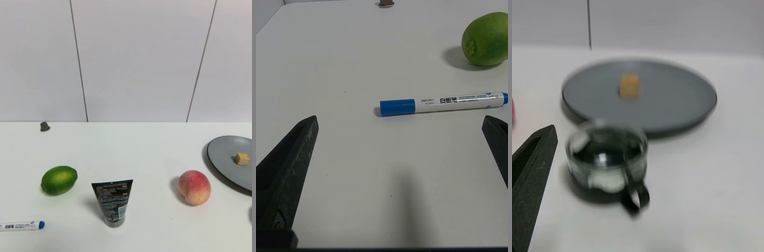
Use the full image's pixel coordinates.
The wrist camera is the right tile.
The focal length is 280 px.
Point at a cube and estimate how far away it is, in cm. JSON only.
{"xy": [629, 85], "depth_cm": 41.4}
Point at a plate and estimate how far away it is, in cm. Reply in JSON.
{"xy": [678, 101], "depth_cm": 42.2}
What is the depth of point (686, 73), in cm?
47.9
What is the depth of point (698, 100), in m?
0.419
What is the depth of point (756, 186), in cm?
29.5
